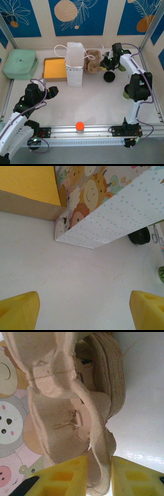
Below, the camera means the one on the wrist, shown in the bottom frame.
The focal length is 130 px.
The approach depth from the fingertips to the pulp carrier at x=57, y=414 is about 4.9 cm.
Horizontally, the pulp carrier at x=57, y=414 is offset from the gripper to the left.
